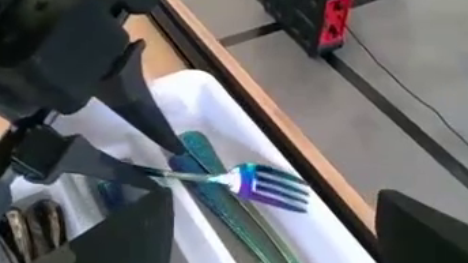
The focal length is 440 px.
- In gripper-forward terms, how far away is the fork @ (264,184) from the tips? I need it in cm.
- 15.5 centimetres
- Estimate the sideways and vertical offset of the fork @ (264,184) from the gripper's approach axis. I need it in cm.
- right by 0.6 centimetres, then down by 7.4 centimetres
